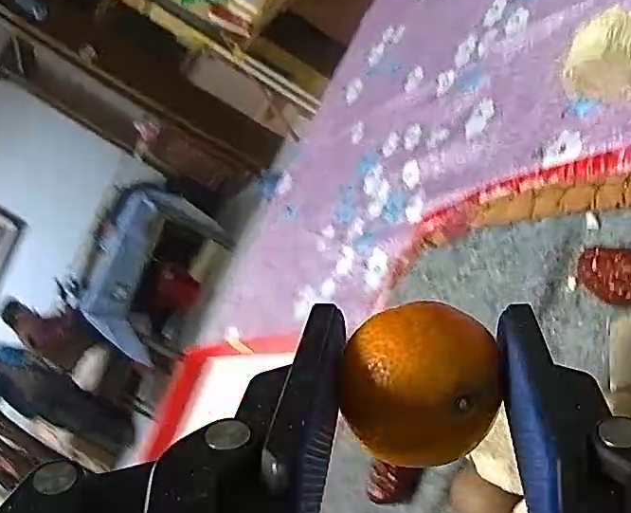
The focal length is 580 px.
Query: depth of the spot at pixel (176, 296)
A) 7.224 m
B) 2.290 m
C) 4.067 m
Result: C
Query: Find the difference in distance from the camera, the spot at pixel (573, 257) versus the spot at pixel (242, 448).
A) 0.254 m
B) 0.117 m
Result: B
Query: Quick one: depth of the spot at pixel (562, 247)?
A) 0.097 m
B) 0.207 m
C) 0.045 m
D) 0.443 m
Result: B
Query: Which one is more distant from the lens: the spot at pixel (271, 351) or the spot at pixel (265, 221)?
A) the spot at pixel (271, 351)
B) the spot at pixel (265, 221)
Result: B
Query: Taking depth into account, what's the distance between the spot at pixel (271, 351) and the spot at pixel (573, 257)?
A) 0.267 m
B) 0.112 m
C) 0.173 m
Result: A
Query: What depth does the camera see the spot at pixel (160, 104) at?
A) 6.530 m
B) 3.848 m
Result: B
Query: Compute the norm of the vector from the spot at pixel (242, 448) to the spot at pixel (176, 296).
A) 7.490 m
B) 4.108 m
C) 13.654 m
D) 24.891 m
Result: B
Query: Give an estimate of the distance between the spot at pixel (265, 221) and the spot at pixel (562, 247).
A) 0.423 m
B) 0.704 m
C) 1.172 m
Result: A
